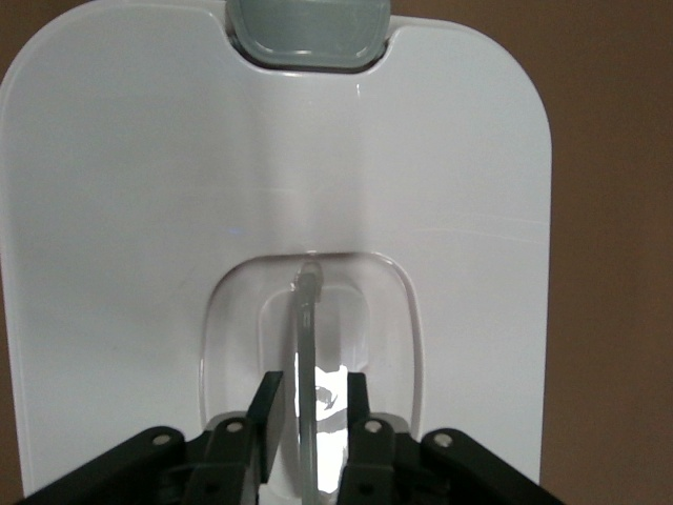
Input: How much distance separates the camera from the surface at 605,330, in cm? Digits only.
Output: 38.2
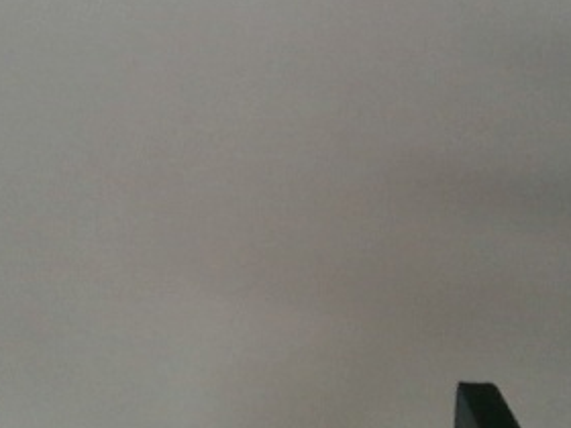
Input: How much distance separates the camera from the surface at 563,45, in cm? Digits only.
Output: 56.0
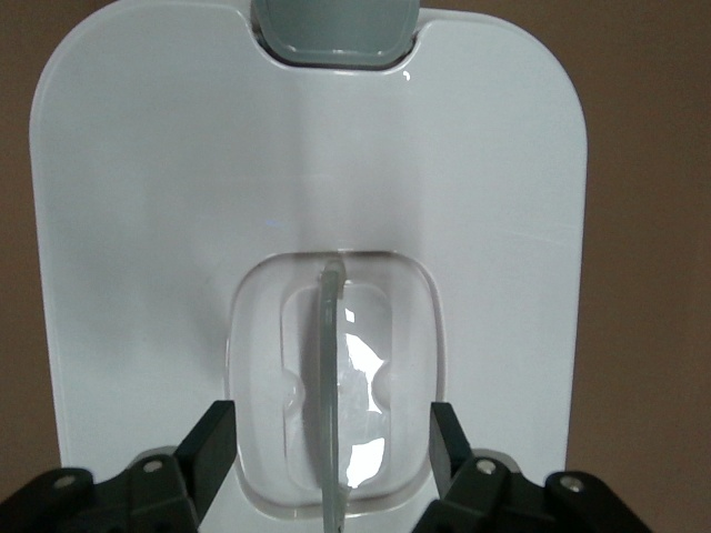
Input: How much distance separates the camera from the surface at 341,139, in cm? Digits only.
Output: 17.7
